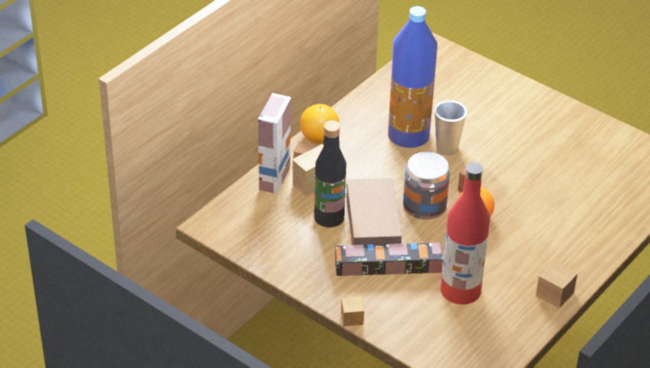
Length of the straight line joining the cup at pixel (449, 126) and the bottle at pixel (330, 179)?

The vector from the cup at pixel (449, 126) to the bottle at pixel (330, 179) has a length of 0.32 m.

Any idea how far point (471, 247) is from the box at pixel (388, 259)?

The box at pixel (388, 259) lies at a distance from point (471, 247) of about 0.19 m.

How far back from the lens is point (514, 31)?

The range from the camera to point (514, 31) is 4.65 m.

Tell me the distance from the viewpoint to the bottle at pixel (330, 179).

From where the picture was taken, the bottle at pixel (330, 179) is about 2.96 m away.

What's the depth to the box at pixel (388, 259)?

In camera coordinates, the box at pixel (388, 259) has a depth of 2.92 m.

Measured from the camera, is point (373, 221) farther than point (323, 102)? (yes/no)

no

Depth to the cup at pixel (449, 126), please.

Along the camera's viewing axis, the cup at pixel (449, 126) is 3.14 m out.

